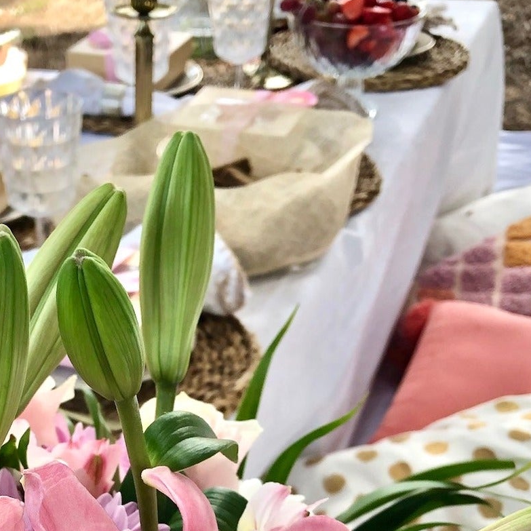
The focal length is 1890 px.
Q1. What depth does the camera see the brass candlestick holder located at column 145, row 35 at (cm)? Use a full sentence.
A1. In this image, the depth of the brass candlestick holder located at column 145, row 35 is roughly 192.7 cm.

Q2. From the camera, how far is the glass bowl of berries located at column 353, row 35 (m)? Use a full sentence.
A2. Seen from the camera, the glass bowl of berries located at column 353, row 35 lies at a depth of 2.251 m.

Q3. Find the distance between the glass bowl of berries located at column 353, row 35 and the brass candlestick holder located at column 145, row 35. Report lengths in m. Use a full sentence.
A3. The Euclidean distance from the glass bowl of berries located at column 353, row 35 to the brass candlestick holder located at column 145, row 35 measures 0.423 m.

